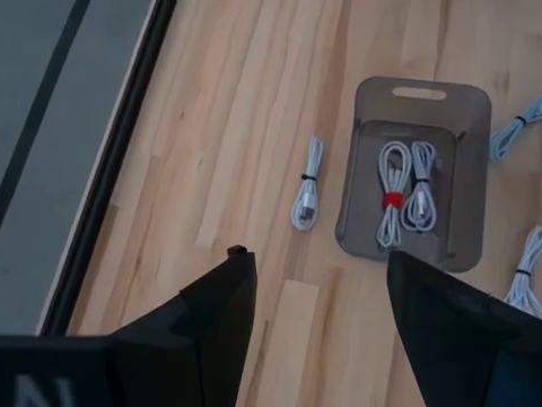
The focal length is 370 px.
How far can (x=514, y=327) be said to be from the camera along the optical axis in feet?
0.198

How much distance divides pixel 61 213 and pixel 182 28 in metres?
1.281

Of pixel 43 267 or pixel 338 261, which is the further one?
pixel 43 267

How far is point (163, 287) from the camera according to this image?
460 millimetres

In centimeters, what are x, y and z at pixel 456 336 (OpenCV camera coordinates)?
(3.7, 2.6, 6.9)

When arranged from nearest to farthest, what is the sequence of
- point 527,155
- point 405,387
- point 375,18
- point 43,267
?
point 405,387 → point 527,155 → point 375,18 → point 43,267

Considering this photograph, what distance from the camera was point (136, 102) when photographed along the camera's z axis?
0.534m

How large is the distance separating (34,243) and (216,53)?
1400 millimetres

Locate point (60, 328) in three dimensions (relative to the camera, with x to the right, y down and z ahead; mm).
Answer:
(-259, 154, 464)

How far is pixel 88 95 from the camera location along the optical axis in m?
1.698

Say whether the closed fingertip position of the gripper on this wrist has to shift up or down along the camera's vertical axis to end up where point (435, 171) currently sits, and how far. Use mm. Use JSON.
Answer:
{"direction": "up", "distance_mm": 60}

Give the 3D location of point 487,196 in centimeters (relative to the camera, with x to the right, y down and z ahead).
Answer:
(26.3, -0.9, 42.4)

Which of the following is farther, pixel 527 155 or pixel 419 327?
pixel 527 155

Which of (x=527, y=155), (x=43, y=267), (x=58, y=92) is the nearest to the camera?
(x=527, y=155)

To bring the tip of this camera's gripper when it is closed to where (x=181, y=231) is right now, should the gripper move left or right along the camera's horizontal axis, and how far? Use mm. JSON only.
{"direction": "left", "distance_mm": 131}

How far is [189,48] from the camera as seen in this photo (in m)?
0.549

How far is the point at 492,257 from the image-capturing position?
40.5 centimetres

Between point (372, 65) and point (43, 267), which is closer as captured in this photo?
point (372, 65)

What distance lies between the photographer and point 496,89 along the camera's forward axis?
454 mm

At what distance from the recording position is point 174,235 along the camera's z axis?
0.475 m

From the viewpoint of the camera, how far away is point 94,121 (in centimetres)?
165.6

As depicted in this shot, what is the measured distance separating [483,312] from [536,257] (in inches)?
16.43

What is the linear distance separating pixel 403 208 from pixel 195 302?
0.393m

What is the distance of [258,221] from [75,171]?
4.637 ft

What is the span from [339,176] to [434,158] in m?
0.120

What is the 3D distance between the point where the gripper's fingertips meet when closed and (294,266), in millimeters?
336

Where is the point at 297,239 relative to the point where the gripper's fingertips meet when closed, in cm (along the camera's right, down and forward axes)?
(1.5, 2.3, 33.9)
